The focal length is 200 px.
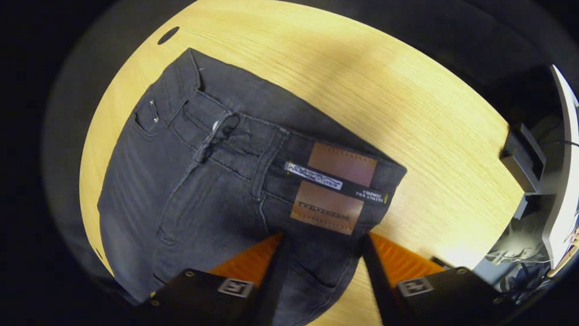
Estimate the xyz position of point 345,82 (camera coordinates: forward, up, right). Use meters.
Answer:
(0.159, 0.086, 0.050)

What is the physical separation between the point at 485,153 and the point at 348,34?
22.0 cm

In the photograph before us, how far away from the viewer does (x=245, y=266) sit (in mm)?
94

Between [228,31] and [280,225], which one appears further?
[228,31]

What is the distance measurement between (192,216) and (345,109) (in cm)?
18.4

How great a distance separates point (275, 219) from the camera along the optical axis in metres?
0.153

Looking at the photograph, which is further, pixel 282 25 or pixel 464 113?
pixel 282 25

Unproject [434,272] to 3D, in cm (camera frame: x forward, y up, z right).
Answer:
(6.3, -6.8, 7.3)

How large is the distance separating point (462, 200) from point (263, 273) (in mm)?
188

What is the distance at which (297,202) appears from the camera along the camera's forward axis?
0.486 ft

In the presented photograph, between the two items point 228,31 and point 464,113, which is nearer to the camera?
point 464,113

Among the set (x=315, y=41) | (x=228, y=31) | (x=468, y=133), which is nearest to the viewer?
(x=468, y=133)

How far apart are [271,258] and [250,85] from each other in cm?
16.9

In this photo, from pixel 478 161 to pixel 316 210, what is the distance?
0.179 m

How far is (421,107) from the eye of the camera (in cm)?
14.3

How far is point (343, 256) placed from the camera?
0.139 meters

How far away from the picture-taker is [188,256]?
0.158 metres

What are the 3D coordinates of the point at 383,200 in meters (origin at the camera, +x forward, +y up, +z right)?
(0.135, -0.035, 0.073)

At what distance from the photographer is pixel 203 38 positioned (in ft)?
0.689

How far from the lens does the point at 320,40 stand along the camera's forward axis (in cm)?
16.8

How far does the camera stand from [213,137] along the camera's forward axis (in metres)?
0.168

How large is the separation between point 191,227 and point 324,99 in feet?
0.622

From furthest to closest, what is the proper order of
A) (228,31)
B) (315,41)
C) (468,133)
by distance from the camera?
1. (228,31)
2. (315,41)
3. (468,133)
